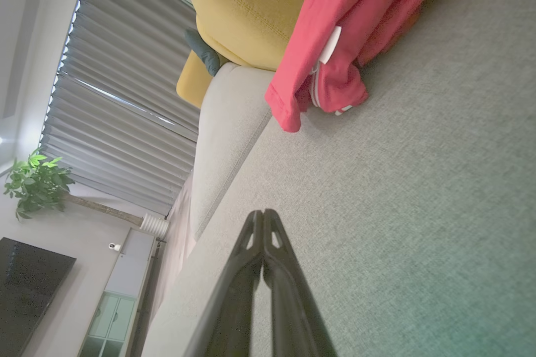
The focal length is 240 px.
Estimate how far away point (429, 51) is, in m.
0.17
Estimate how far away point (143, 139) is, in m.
3.75
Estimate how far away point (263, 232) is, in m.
0.09
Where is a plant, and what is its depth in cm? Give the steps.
Location: (34, 181)
Edge pixels: (15, 198), (69, 169)
Size in the image = sqrt((69 - 15)^2 + (198 - 169)^2) = 61 px
Real size: about 71.0 cm
Distance = focal length * real size / size in the image = 240 * 71.0 / 61 = 279.3 cm
